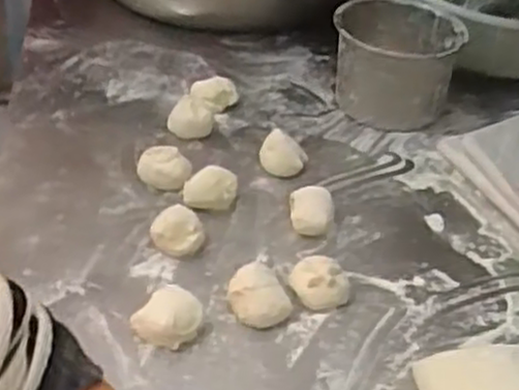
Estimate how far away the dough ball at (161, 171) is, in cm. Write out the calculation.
Edge pixels: (136, 168), (192, 168)
True span ~ 5.7 cm
Span in the image = 192 - 136 = 56 px
Focal length ~ 790 px
Distance from the camera = focal length * true span / span in the image = 790 * 5.7 / 56 = 80.4 cm
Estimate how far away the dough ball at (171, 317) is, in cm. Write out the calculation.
Edge pixels: (190, 291), (143, 341)
True span ~ 5.6 cm
Span in the image = sqrt((190 - 143)**2 + (341 - 291)**2) = 69 px
Distance from the camera = focal length * true span / span in the image = 790 * 5.6 / 69 = 64.1 cm
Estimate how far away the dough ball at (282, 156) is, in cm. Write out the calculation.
Edge pixels: (263, 141), (300, 171)
True span ~ 5.2 cm
Span in the image = sqrt((300 - 263)**2 + (171 - 141)**2) = 48 px
Distance from the camera = focal length * true span / span in the image = 790 * 5.2 / 48 = 85.6 cm
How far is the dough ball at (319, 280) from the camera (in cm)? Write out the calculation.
Edge pixels: (288, 283), (350, 283)
True span ~ 5.4 cm
Span in the image = 350 - 288 = 62 px
Distance from the camera = focal length * true span / span in the image = 790 * 5.4 / 62 = 68.8 cm
